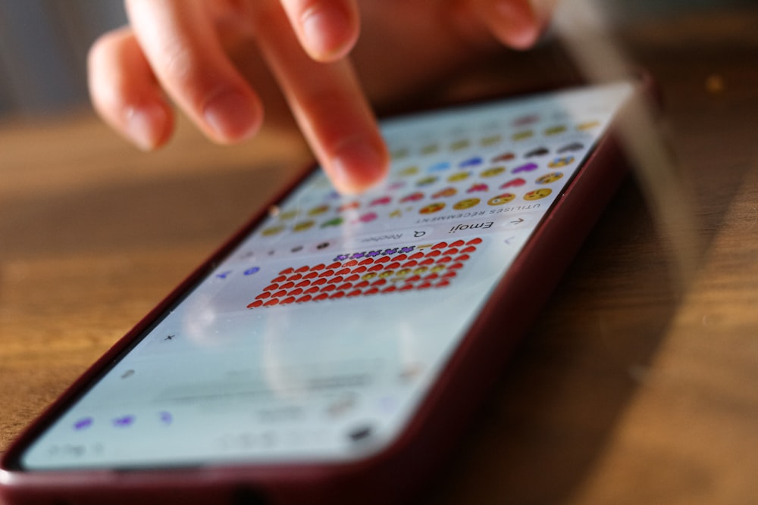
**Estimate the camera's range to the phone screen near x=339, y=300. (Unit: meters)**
0.251

